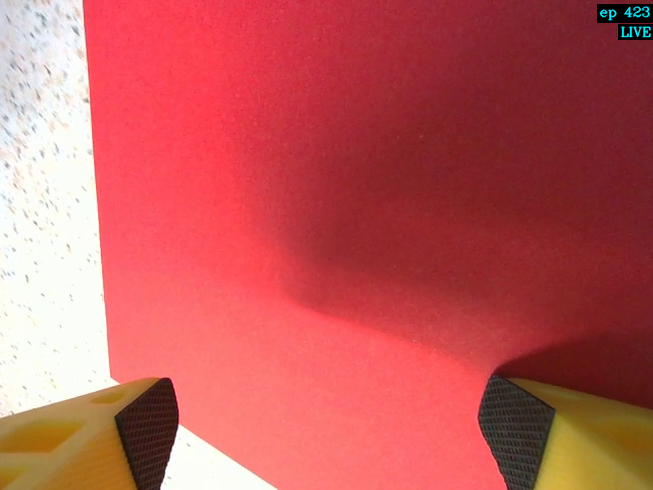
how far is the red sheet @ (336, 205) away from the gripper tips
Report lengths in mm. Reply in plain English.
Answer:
It measures 46 mm.
